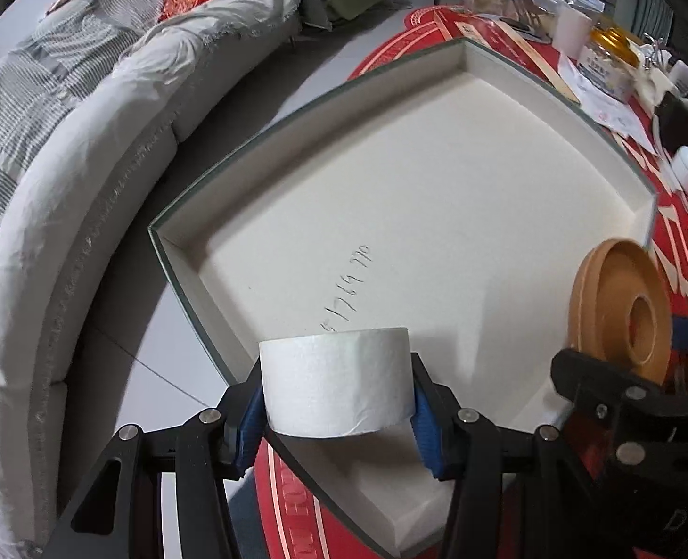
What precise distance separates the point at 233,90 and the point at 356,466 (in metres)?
1.35

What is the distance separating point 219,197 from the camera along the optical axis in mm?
156

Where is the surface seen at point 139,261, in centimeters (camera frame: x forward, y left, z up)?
(71.9, 61.8, 6.0)

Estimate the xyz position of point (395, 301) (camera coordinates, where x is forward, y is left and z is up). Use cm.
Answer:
(13.9, -2.5, -1.1)

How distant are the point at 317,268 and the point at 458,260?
0.241 ft

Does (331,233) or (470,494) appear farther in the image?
(331,233)

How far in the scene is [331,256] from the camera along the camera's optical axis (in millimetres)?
150

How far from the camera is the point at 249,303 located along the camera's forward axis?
147mm

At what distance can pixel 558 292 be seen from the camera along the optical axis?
13.1 centimetres

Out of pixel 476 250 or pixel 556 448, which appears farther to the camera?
pixel 476 250

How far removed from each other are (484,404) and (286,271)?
0.399 ft

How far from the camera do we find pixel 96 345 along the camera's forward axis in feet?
2.10

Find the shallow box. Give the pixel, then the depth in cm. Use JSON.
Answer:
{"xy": [298, 121], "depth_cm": 15.5}

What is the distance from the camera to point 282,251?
0.15m

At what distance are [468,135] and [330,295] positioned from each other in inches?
5.66

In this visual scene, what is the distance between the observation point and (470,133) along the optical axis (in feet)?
0.56

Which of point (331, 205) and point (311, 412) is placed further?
point (331, 205)

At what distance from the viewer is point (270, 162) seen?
16.2 cm

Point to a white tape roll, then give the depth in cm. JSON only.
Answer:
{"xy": [337, 381], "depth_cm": 7.4}
